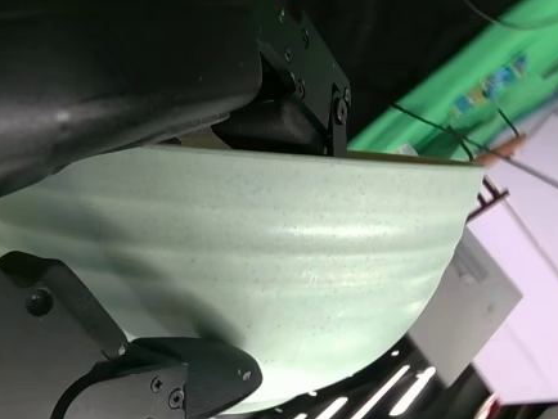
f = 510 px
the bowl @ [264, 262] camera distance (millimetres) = 109
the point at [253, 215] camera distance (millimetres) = 102
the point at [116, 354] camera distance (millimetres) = 85
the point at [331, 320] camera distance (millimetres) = 124
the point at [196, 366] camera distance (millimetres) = 97
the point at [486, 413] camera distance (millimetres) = 5004
